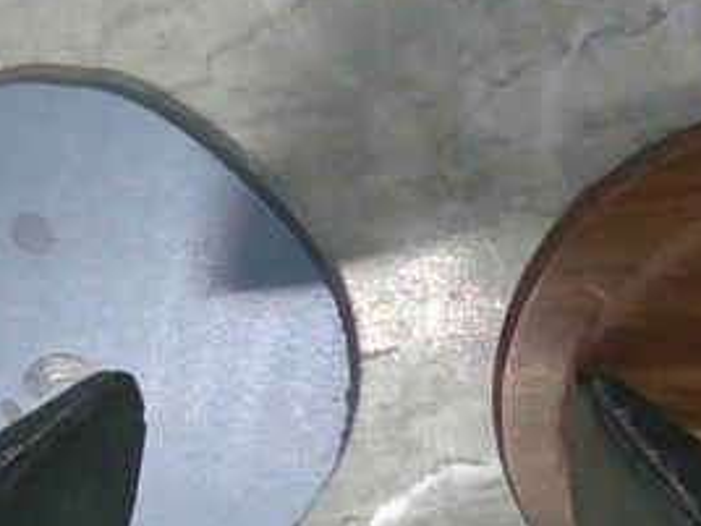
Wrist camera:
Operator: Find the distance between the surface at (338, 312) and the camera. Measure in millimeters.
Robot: The surface at (338, 312) sits about 161 mm away.
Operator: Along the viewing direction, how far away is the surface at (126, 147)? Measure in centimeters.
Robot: Somewhere near 16.0 cm.
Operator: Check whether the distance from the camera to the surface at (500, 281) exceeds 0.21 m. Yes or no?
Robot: no
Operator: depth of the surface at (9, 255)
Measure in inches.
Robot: About 6.8 in.
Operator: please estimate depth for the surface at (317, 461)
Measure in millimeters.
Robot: Looks like 174 mm.
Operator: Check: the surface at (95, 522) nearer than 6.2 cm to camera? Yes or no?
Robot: no
